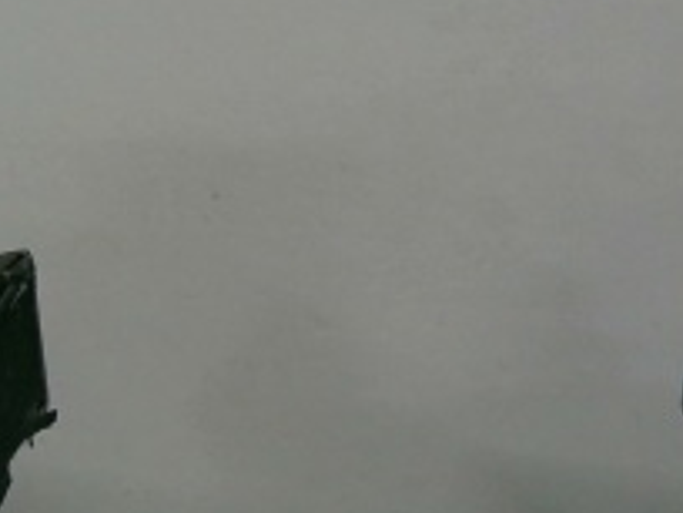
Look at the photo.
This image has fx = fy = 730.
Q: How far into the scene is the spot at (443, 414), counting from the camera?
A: 13.6 centimeters
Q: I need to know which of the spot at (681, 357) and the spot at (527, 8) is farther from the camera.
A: The spot at (527, 8)
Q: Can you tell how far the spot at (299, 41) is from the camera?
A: 18.8 centimeters
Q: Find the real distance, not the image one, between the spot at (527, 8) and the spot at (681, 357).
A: 10.3 centimeters
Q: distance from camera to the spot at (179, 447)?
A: 13.0 centimeters
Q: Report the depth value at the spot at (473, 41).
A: 18.9 centimeters
